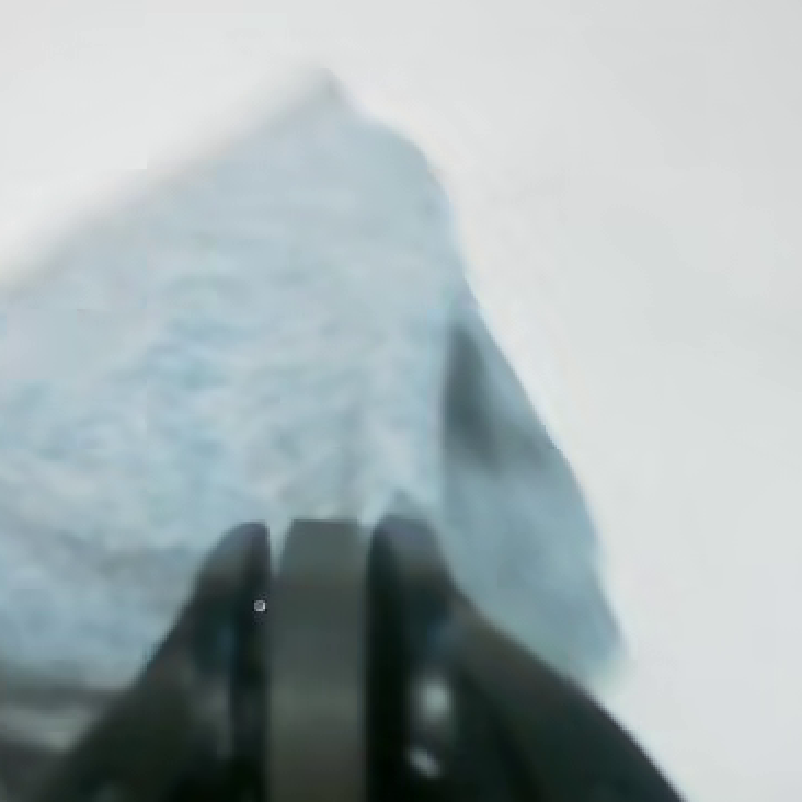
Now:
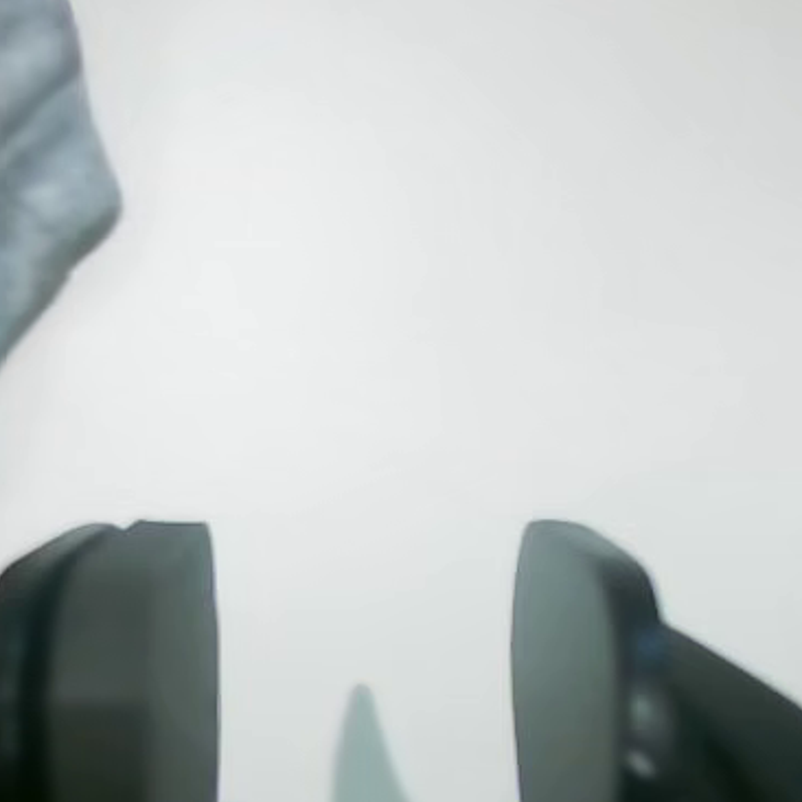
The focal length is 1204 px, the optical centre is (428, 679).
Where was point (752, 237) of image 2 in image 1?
[658, 539]
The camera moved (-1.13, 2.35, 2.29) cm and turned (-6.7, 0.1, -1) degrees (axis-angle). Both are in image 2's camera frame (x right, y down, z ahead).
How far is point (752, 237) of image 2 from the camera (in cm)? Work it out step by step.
Same point in image 1: (658, 539)
Lens distortion: small
Corrected for the turn = (658, 539) rotated by (6.7, -0.1, 1) degrees = (664, 398)
Parallax in y = 398 − 237 = 161 px
Pixels from centre = 398 − 679 = -281 px
Depth = (focal length × move down − pixels from centre × move ahead) ÷ parallax = (1204 × 2.35 − (-281) × 2.29) ÷ 161 = (2829.4 − (-643.49)) ÷ 161 = 3472.89 ÷ 161 = 21.6 cm
